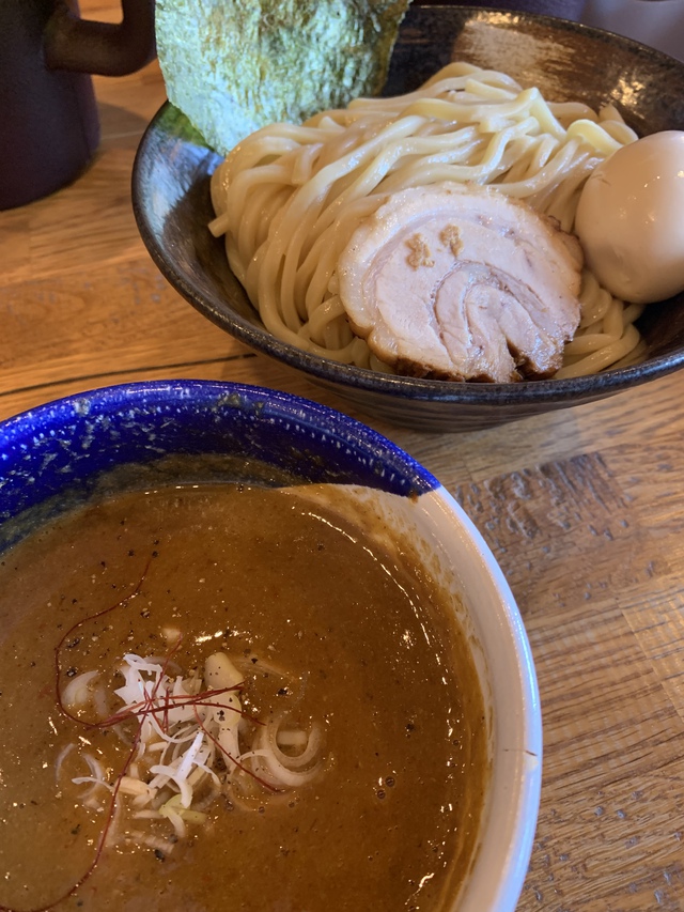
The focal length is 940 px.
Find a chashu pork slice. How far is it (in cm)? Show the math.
Position in the image: (463, 284)
Edges: (339, 261), (578, 308)
Size in the image = sqrt((578 - 339)^2 + (308 - 261)^2) = 244 px
True size ≈ 8.0 cm
Depth = focal length * true size / size in the image = 940 * 8.0 / 244 = 30.8 cm
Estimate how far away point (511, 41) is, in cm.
39.0
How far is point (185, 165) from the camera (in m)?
0.338
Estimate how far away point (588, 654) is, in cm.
27.6
